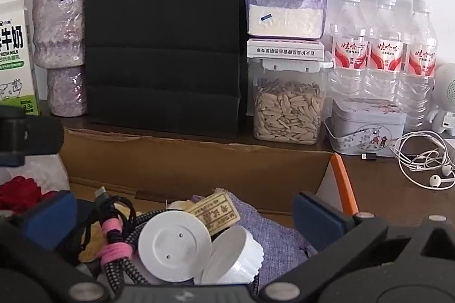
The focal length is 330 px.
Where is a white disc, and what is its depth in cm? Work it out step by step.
Pixel: (174, 247)
Edges: (144, 226), (204, 265)
Apparent span = √((204 - 144)² + (265 - 226)²) = 72 px
Real span ≈ 3.8 cm
Distance = focal length × real span / apparent span = 330 × 3.8 / 72 = 17.4 cm
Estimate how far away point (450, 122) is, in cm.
42.3
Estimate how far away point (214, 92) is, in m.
0.470
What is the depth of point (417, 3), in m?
0.412
